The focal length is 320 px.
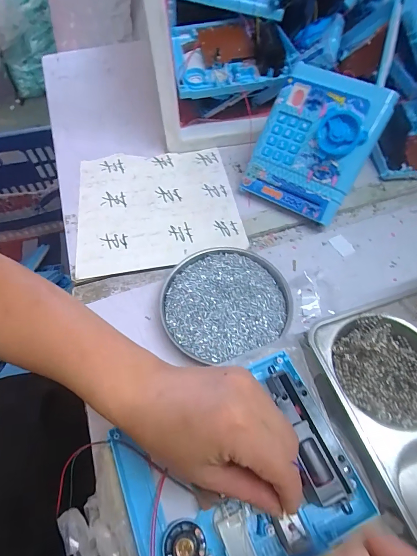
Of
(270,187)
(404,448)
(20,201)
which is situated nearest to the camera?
(404,448)

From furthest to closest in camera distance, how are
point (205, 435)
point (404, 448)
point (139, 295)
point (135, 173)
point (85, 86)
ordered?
point (85, 86)
point (135, 173)
point (139, 295)
point (404, 448)
point (205, 435)

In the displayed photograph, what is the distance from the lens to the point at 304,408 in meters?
0.251

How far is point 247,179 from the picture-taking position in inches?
16.69

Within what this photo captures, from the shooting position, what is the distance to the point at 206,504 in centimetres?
23.1

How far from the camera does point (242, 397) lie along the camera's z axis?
0.191 metres

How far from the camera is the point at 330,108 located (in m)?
0.373

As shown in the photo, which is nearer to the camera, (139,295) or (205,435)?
(205,435)

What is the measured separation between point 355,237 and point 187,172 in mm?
254

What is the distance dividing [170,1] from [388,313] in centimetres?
48.8

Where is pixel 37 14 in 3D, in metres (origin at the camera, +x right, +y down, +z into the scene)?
(-0.839, -1.291, 1.549)

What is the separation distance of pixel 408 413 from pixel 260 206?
11.18 inches

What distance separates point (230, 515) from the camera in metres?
0.226

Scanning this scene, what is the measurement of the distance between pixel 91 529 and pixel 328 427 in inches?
7.60

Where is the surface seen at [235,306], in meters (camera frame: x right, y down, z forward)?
(0.029, 0.031, 0.339)

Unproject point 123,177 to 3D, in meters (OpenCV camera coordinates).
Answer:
(-0.125, -0.149, 0.466)

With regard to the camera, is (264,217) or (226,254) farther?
(264,217)

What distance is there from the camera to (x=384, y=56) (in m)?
0.377

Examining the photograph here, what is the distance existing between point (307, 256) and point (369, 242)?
0.086m

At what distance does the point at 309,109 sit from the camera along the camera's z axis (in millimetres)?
386

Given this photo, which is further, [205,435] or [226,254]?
[226,254]

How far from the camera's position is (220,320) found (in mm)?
331

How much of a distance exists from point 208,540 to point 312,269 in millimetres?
284
